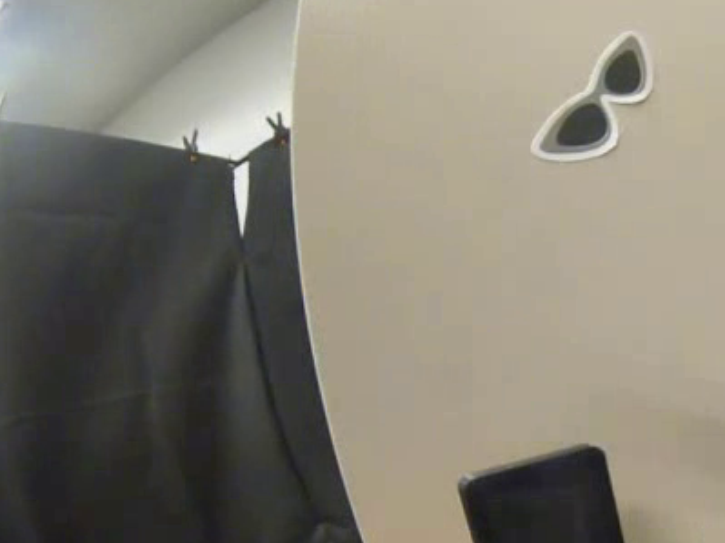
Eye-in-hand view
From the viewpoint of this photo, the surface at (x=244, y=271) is 132.5 centimeters away.
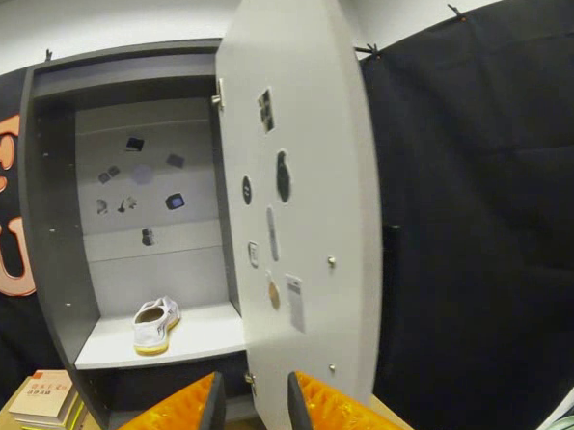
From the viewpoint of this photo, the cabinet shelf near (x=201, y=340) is 52.4 centimeters away.
